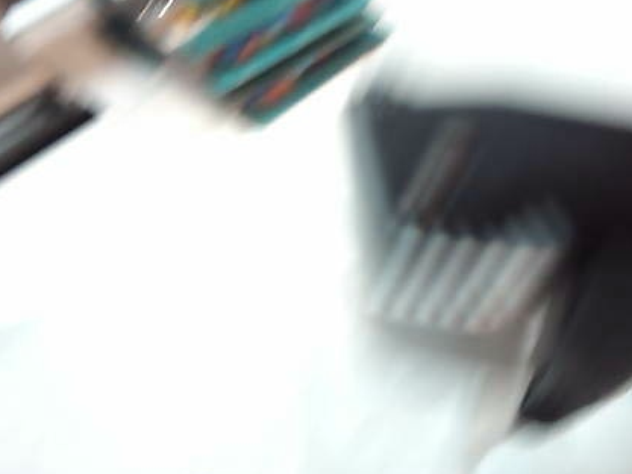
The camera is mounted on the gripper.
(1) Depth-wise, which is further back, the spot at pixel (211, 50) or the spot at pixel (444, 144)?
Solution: spot at pixel (211, 50)
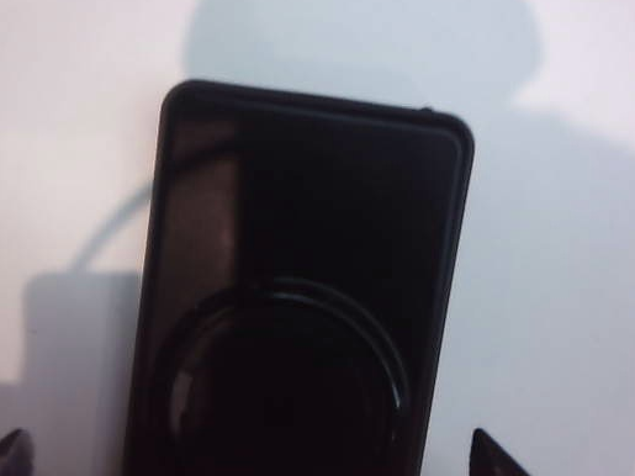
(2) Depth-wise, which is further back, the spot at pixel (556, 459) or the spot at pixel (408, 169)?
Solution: spot at pixel (556, 459)
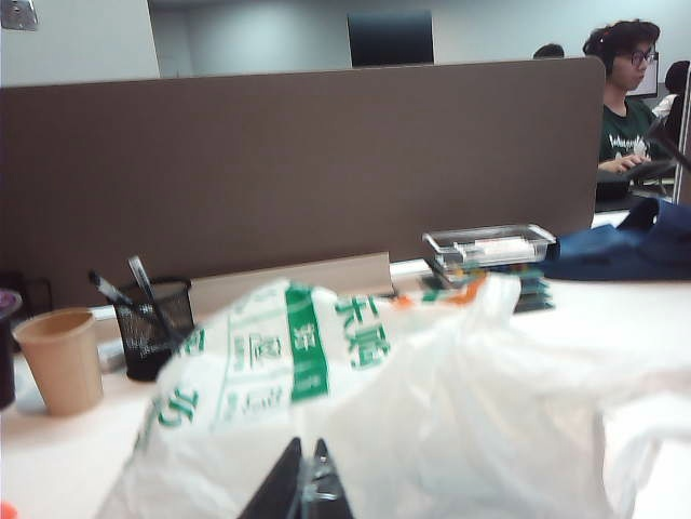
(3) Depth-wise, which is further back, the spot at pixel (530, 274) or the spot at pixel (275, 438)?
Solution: spot at pixel (530, 274)
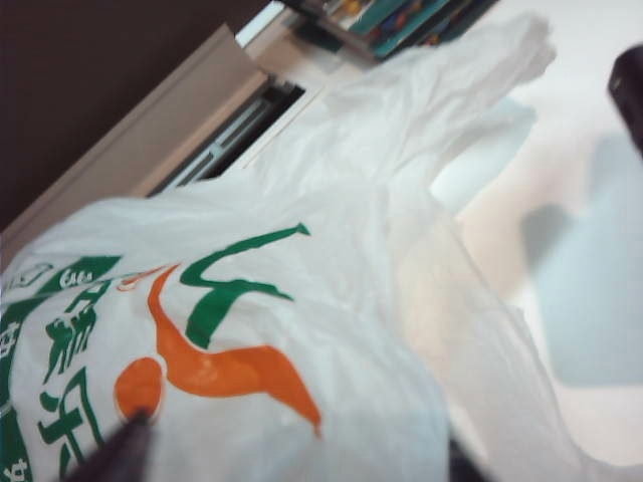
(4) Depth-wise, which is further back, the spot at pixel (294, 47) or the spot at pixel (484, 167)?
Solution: spot at pixel (294, 47)
